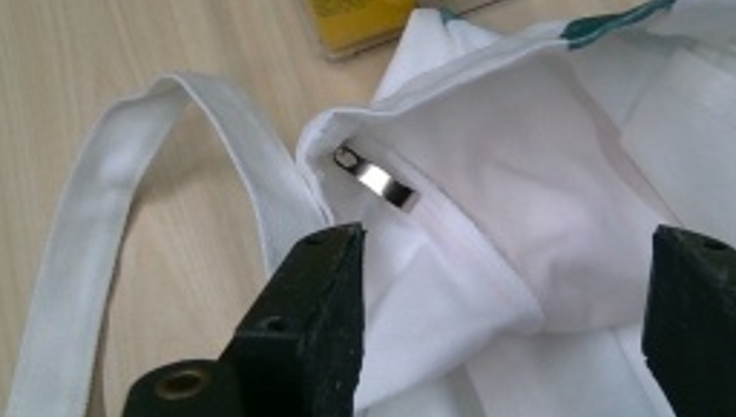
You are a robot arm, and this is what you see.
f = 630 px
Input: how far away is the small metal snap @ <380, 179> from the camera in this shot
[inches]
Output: 8.4 in
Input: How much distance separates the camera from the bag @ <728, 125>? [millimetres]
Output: 183 mm
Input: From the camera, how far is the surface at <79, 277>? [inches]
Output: 9.6 in
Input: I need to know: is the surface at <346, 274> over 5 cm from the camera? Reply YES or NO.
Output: YES
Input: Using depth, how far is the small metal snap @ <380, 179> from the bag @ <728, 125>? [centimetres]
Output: 11.3 cm
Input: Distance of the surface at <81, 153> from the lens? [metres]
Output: 0.243 m
